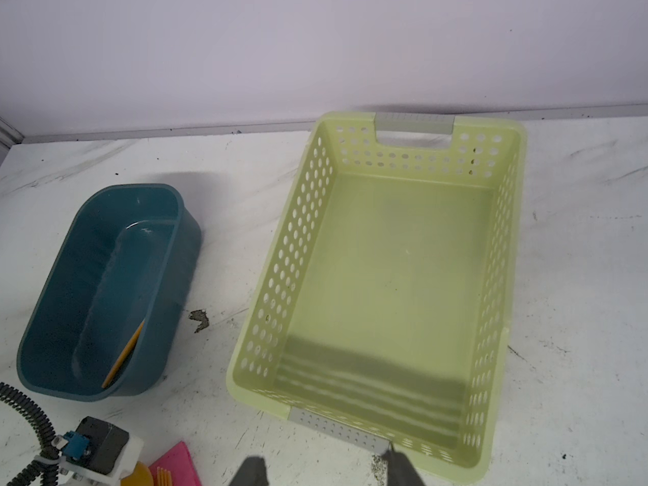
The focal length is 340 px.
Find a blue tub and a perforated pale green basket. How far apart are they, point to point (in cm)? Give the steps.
Blue tub: at (120, 275), depth ~ 47.1 cm
Perforated pale green basket: at (375, 339), depth ~ 35.7 cm
Offset in the image plane ~ 33.6 cm
Depth offset = 47.1 - 35.7 = 11.4 cm
Total distance = sqrt(offset in the image plane**2 + depth offset**2) = sqrt(33.6**2 + 11.4**2) = 35.5 cm
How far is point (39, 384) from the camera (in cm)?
37.3
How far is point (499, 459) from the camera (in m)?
0.297
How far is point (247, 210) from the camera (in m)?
0.464
